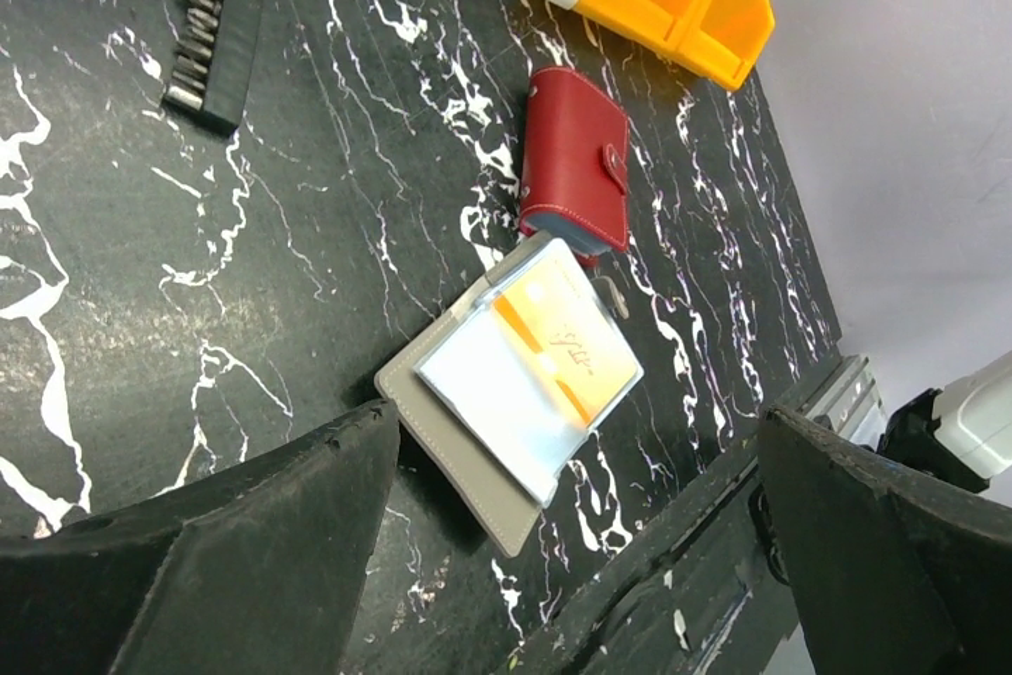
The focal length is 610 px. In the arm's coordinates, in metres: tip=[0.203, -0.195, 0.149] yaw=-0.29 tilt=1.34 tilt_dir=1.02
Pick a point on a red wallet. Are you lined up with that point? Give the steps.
Red wallet: pixel (576, 123)
Going straight down, the gripper lands at: (311, 469)
Offset right in the picture ≈ 0.111 m
Offset up in the picture ≈ 0.214 m
Picture right, in the arm's axes = (cos(yaw), sin(yaw)) = (cos(-0.29), sin(-0.29)) = (0.958, -0.286)
Picture up, in the arm's axes = (-sin(yaw), cos(yaw)) = (0.286, 0.958)
Move = offset right · picture right + offset up · picture up = 0.111 · (0.958, -0.286) + 0.214 · (0.286, 0.958) = (0.168, 0.173) m
Goal = tip + move = (0.203, -0.195) + (0.168, 0.173) = (0.371, -0.022) m
Distance to move = √(0.168² + 0.173²) = 0.241 m
Lined up (within 0.02 m)? 0.241 ≥ 0.02, so no
